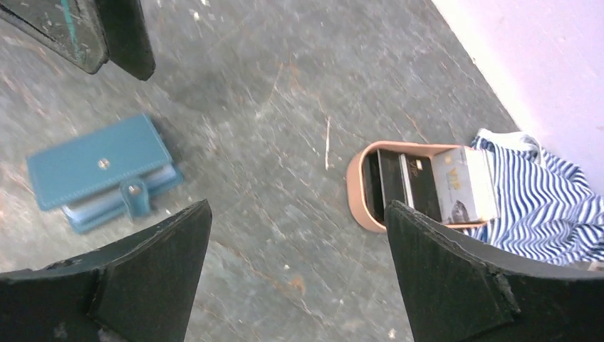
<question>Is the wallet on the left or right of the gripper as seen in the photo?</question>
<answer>Left, judging by the image.</answer>
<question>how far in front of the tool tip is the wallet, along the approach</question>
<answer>That'd be 8.1 cm.</answer>
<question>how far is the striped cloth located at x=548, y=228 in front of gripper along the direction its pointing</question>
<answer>About 11.8 cm, forward only.</answer>
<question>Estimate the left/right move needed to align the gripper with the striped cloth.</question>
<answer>Should be 33.3 cm to the right.</answer>
